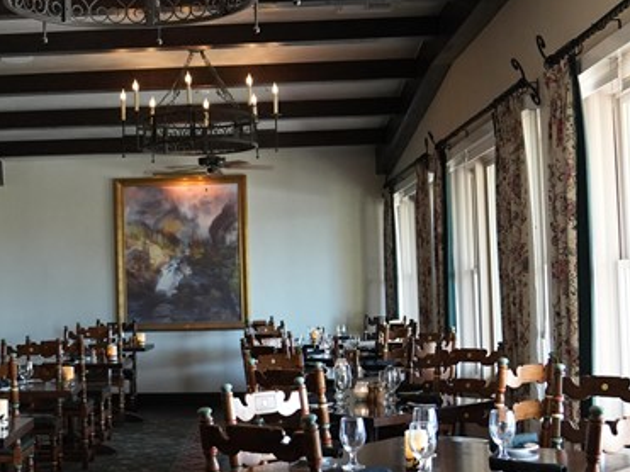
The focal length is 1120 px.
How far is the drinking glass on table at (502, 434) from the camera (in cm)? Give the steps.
Opposite edges: (502, 404), (502, 458)
Real size ≈ 18.9 cm
Size in pixels = 458 - 404 = 54 px
Distance from the camera = focal length × real size / size in pixels = 1120 × 18.9 / 54 = 392.0 cm
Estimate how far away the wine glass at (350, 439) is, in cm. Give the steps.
Opposite edges: (352, 415), (352, 470)
Real size ≈ 19.2 cm
Size in pixels = 470 - 415 = 55 px
Distance from the camera = focal length × real size / size in pixels = 1120 × 19.2 / 55 = 391.0 cm
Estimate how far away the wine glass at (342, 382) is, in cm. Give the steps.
Opposite edges: (341, 356), (345, 402)
Real size ≈ 23.5 cm
Size in pixels = √((345 - 341)² + (402 - 356)²) = 46 px
Distance from the camera = focal length × real size / size in pixels = 1120 × 23.5 / 46 = 572.2 cm
